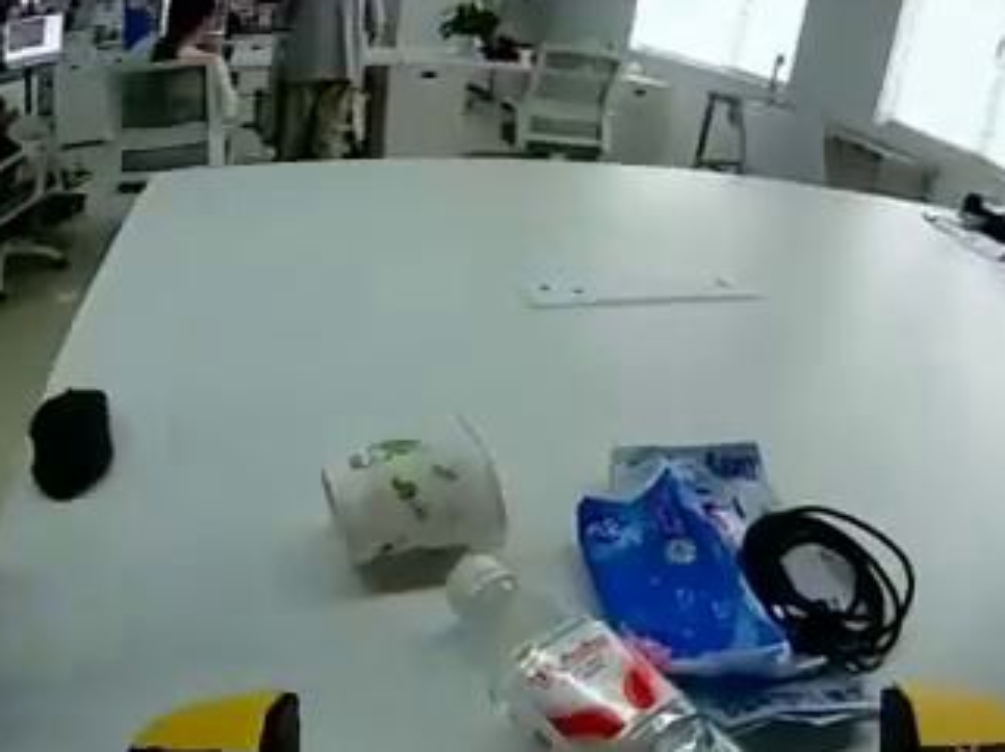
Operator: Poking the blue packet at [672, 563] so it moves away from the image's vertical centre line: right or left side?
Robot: Left
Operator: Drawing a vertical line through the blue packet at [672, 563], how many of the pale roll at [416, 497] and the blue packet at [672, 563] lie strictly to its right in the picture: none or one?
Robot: None
